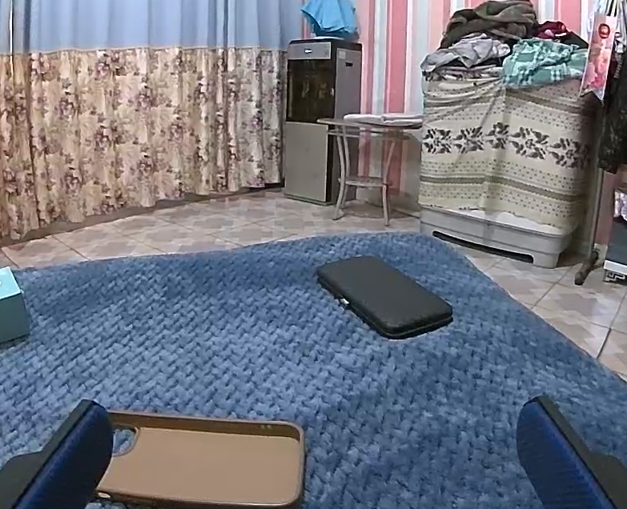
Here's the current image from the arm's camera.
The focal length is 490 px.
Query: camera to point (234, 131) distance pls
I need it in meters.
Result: 3.06 meters
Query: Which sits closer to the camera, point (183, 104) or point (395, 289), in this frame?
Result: point (395, 289)
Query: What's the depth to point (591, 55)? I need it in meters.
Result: 1.69 meters
